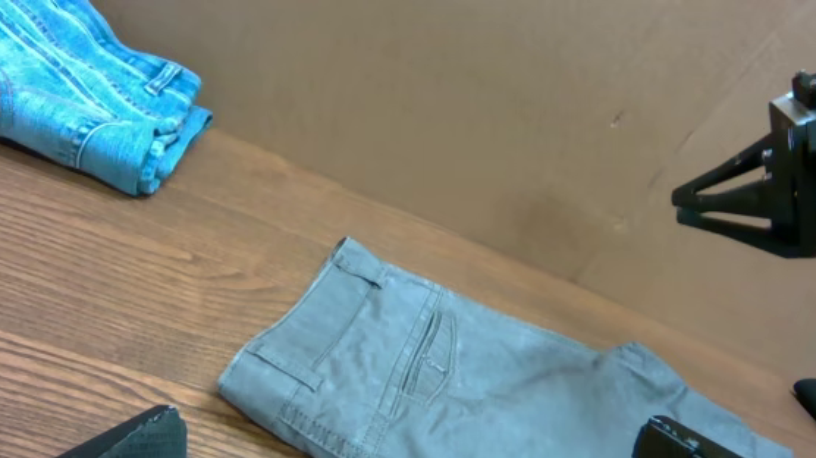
In camera coordinates, the grey cloth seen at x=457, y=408 has a depth of 343 mm.
In the photo, the grey cloth is found to the right of the gripper.
